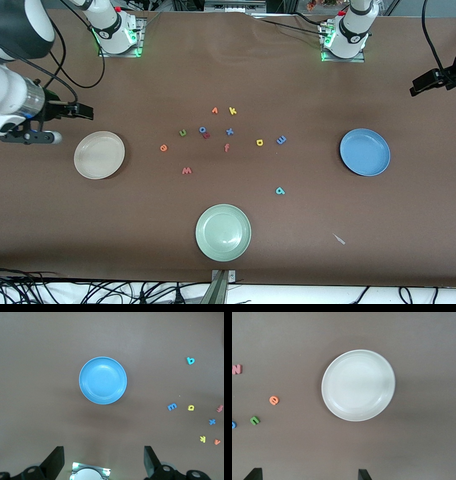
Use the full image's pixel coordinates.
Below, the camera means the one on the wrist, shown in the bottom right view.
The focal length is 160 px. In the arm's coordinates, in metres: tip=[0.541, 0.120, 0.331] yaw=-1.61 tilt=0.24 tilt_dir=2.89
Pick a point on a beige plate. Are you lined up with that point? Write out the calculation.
Beige plate: at (358, 385)
Spot straight below the gripper: (323, 396)
Offset right in the image ≈ 0.099 m
Offset up in the image ≈ 0.026 m
Image right, in the arm's axes = (cos(yaw), sin(yaw)) = (cos(-1.61), sin(-1.61)) = (-0.039, -0.999)
Image up, in the arm's axes = (-sin(yaw), cos(yaw)) = (0.999, -0.039)
Move = offset right × image right + offset up × image up = 0.099 × (-0.039, -0.999) + 0.026 × (0.999, -0.039) = (0.022, -0.100) m
Target = tip + move = (0.541, 0.120) + (0.022, -0.100) = (0.563, 0.020) m
Length of the move = √(0.022² + (-0.100)²) = 0.102 m
Lined up (within 0.02 m)? 0.102 ≥ 0.02, so no
